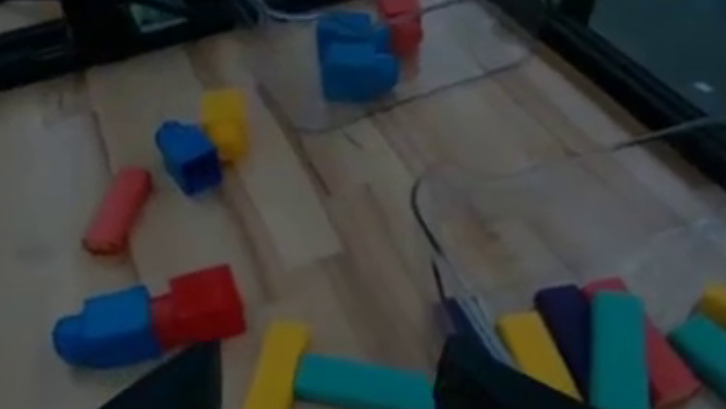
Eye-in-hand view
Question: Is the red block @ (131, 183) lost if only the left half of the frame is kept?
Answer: No.

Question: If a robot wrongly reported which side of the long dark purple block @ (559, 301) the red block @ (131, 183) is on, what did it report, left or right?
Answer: Right.

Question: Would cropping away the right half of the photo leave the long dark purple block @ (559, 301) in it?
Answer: No.

